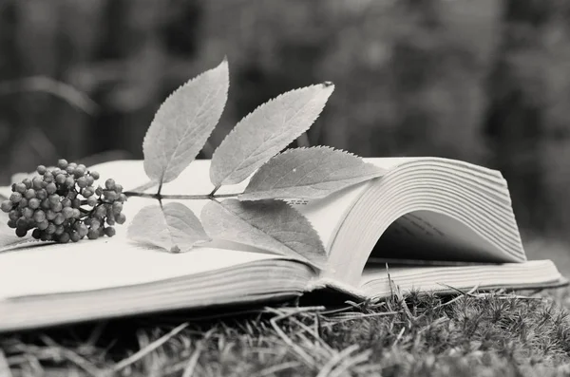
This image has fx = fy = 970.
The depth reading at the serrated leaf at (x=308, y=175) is fifty-two centimetres.
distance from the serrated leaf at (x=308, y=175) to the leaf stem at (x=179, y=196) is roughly eight centimetres
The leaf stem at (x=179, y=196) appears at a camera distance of fifty-five centimetres.
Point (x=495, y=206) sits sixty centimetres from the camera.
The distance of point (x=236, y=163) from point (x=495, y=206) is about seventeen centimetres.
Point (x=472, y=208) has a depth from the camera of fifty-eight centimetres.
